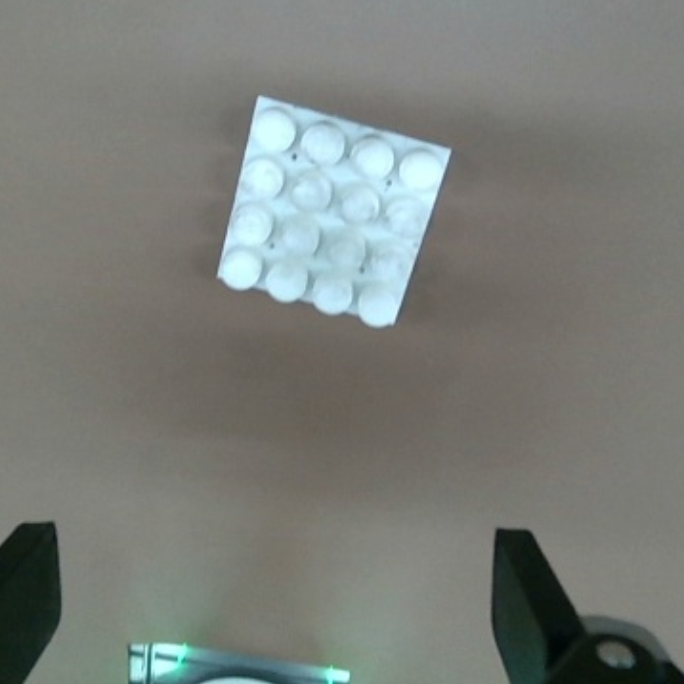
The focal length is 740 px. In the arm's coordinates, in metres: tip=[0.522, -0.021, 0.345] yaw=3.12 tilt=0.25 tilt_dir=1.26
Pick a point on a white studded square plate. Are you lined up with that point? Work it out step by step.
White studded square plate: at (337, 193)
Spot straight below the gripper: (344, 187)
Offset right in the image ≈ -0.005 m
Offset up in the image ≈ -0.005 m
Image right, in the arm's axes = (cos(yaw), sin(yaw)) = (cos(3.12), sin(3.12)) = (-1.000, 0.022)
Image up, in the arm's axes = (-sin(yaw), cos(yaw)) = (-0.022, -1.000)
Move = offset right × image right + offset up × image up = -0.005 × (-1.000, 0.022) + (-0.005) × (-0.022, -1.000) = (0.005, 0.005) m
Target = tip + move = (0.522, -0.021) + (0.005, 0.005) = (0.527, -0.016) m
Distance to move = √(0.005² + 0.005²) = 0.007 m
Lined up (within 0.02 m)? 0.007 < 0.02, so yes
